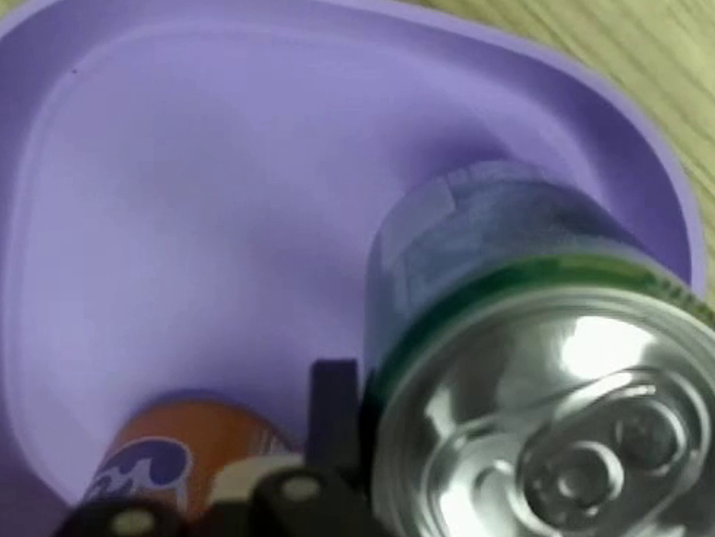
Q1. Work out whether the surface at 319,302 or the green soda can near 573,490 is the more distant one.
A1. The surface at 319,302

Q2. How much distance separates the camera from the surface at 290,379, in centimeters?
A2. 28.7cm

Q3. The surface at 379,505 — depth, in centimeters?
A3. 14.6cm

